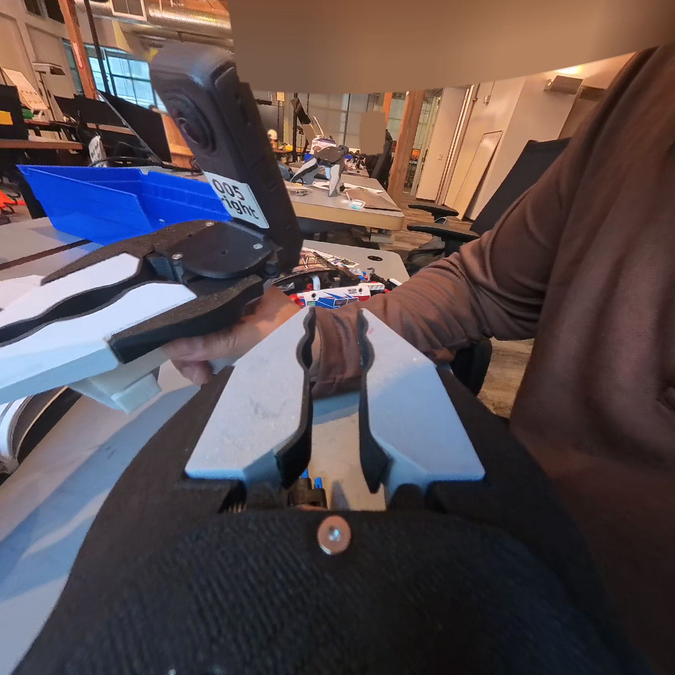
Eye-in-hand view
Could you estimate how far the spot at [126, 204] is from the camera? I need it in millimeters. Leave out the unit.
408
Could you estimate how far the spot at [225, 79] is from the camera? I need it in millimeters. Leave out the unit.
114
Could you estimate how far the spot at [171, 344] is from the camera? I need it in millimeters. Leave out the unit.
147
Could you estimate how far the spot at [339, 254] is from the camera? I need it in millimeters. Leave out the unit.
627
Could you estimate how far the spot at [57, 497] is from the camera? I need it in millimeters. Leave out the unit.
160
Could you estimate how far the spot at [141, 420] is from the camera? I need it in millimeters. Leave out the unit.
209
